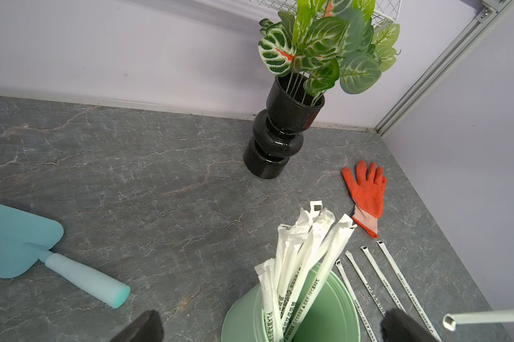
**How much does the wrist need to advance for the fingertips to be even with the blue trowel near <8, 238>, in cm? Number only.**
16.1

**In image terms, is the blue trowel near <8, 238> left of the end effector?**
Yes

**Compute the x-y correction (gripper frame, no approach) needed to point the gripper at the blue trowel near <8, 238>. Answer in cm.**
31.1 left / 8.3 down

